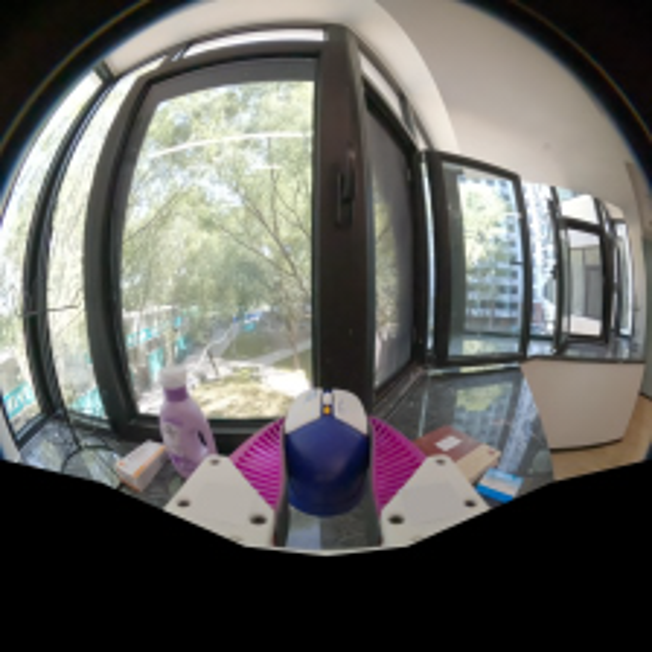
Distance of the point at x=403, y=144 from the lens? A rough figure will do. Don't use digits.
Nine hundred seventy-nine millimetres
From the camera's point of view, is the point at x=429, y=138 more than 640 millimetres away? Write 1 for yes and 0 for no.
1
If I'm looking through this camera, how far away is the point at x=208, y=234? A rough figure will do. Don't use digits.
Five hundred forty-four millimetres
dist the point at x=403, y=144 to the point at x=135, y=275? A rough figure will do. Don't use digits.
One thousand two hundred fifty-five millimetres
